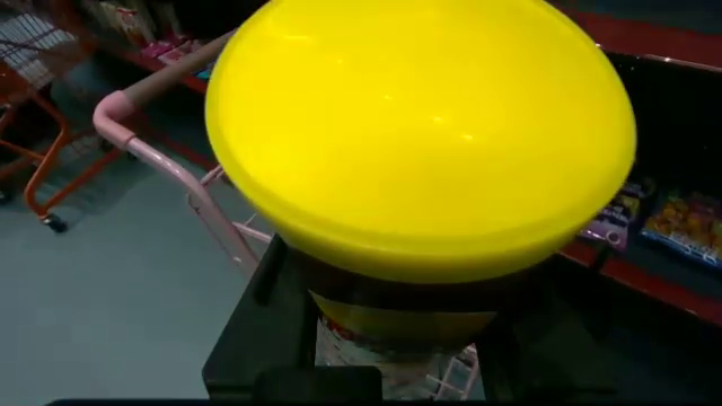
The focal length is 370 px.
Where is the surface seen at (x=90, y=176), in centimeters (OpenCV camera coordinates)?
(-133.8, -16.7, 179.9)

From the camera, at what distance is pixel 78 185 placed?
5.880ft

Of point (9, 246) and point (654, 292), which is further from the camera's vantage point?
point (9, 246)

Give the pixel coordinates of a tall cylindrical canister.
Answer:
[417,135]

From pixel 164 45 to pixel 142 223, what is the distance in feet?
2.534

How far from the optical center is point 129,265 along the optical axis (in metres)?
1.509

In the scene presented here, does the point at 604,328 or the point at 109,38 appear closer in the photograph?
the point at 604,328

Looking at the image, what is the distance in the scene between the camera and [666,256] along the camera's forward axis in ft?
2.324

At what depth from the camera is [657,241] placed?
2.346ft

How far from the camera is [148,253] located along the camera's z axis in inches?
60.66

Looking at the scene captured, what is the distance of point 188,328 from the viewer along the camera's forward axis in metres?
1.320

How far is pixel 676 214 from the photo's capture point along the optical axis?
739mm

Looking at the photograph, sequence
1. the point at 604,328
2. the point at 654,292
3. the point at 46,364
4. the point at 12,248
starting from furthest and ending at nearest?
the point at 12,248 > the point at 46,364 > the point at 604,328 > the point at 654,292

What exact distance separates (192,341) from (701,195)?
1498 millimetres

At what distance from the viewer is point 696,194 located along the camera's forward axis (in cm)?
77.0

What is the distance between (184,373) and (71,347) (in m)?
0.461

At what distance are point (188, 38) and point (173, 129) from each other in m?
0.620

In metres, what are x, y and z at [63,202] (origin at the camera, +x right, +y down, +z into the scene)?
(-1.427, -0.037, 1.743)
